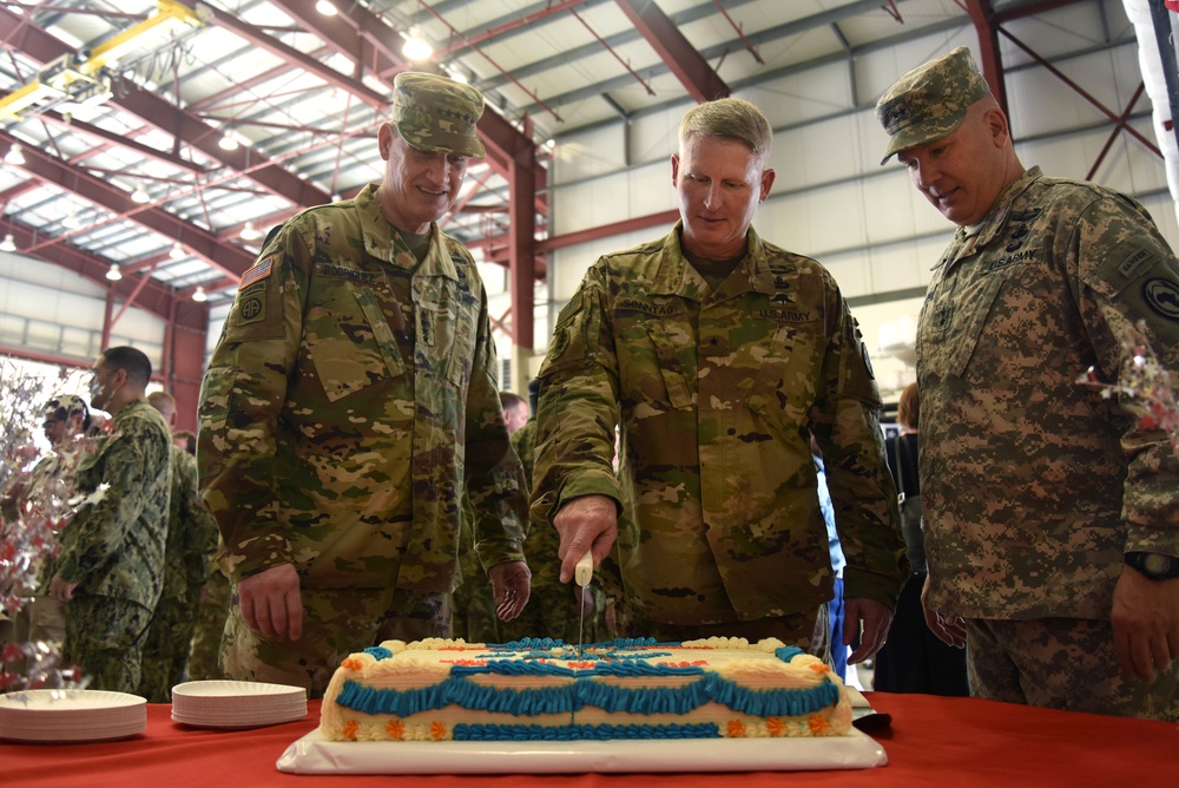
(1) How long is the white cake tray at (579, 756), measured along its longest visible side (feet)?
Solution: 2.2
(2) Please give distance of the camouflage cap at (930, 100) from the white cake tray at (579, 756). Use feet.
Solution: 4.8
(3) From where this photo was taken, how far away is the white cake tray at (579, 756) (feet)?
Solution: 4.6
